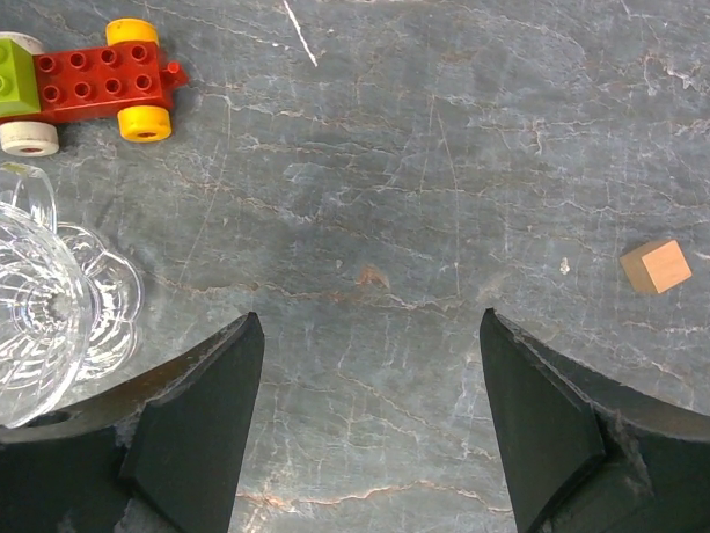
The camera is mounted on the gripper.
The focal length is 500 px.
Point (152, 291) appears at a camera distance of 30.3 centimetres.
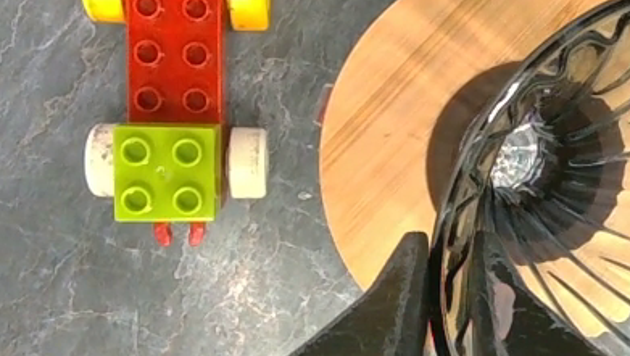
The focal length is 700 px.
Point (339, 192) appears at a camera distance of 19.7 centimetres.
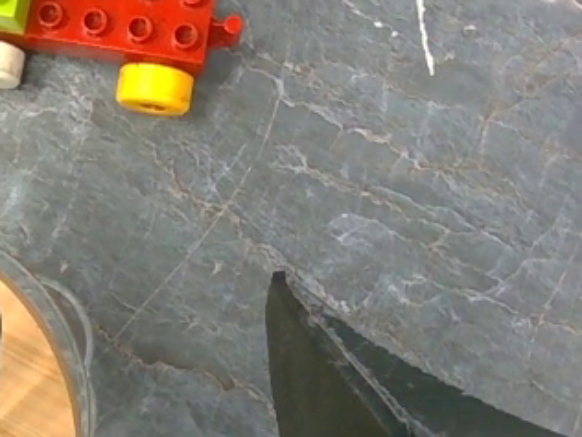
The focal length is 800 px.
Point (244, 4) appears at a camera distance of 30.9 centimetres.
